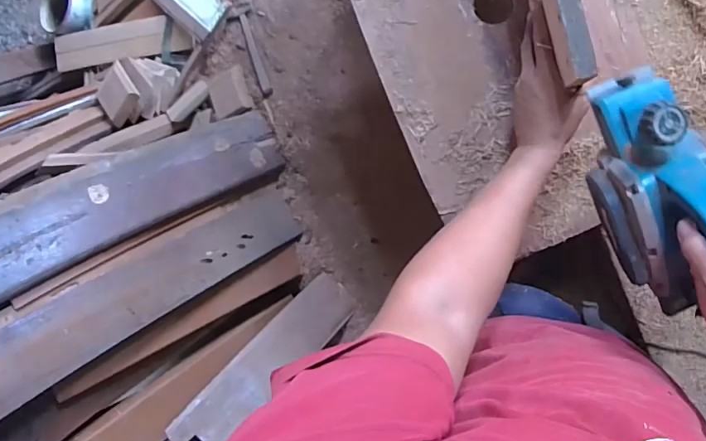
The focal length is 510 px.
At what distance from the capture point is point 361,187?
1.471 m

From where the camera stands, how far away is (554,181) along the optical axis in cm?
66.0

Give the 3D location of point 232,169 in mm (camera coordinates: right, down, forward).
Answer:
(-324, -122, 1319)

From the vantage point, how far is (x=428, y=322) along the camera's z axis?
0.400 meters

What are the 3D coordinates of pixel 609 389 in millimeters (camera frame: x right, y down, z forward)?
(179, 132, 331)

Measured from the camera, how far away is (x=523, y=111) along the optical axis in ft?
1.897

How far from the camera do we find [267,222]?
1.387 meters

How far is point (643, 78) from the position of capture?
0.432 meters

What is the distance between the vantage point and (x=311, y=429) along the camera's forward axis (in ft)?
0.850

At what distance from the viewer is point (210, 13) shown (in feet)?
4.519

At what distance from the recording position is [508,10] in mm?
647

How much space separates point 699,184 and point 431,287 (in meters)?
0.246

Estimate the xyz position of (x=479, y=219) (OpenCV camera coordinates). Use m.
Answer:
(0.118, 0.000, 0.468)
